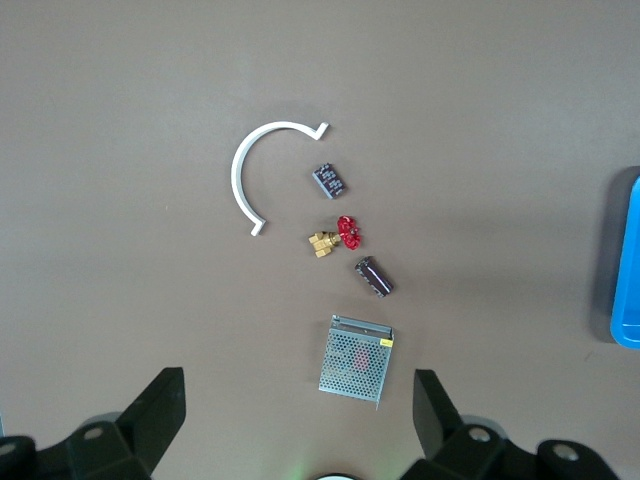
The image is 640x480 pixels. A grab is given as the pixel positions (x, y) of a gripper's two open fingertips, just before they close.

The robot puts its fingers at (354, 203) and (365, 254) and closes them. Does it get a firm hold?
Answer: No

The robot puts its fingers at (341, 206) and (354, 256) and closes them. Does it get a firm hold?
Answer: Yes

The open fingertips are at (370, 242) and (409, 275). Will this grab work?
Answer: No

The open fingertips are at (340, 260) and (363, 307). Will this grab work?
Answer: No

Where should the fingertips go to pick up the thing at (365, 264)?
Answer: [[363, 283], [385, 266]]

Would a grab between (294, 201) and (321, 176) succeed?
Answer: No

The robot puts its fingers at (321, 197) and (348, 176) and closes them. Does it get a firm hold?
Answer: Yes

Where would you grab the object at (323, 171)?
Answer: [[317, 190], [343, 170]]

